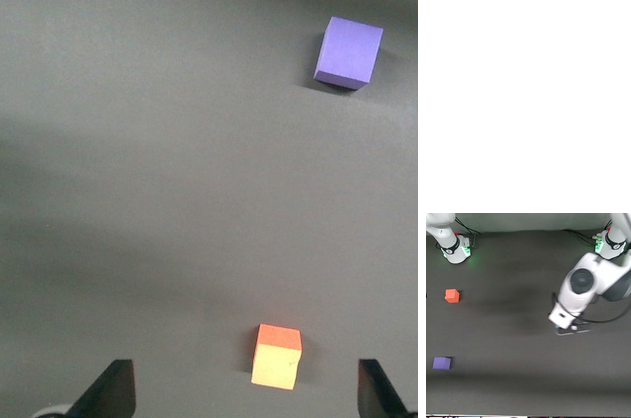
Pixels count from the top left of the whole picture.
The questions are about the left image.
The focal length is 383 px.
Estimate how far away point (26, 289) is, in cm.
57.2
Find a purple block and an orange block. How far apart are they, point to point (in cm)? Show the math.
Purple block: at (348, 52), depth ≈ 44.2 cm
Orange block: at (277, 357), depth ≈ 51.7 cm
Gap across the image ≈ 38.6 cm
Depth gap = 51.7 − 44.2 = 7.5 cm
Straight-line distance = √(gap across the image² + depth gap²) = √(38.6² + 7.5²) = 39.3 cm
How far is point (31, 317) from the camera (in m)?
0.581
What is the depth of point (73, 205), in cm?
54.2
